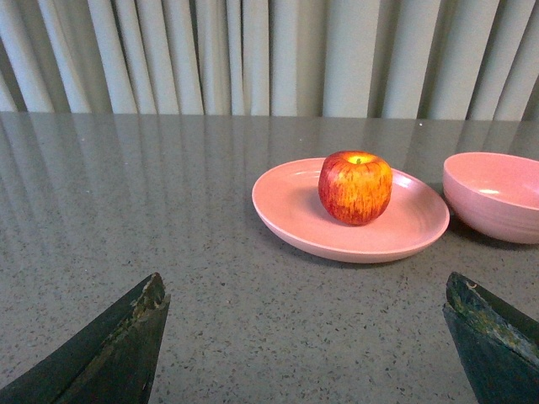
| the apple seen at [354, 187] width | 6.9 cm. |
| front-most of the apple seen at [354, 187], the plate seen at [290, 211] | The apple. |
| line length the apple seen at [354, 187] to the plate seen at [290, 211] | 8.2 cm. |
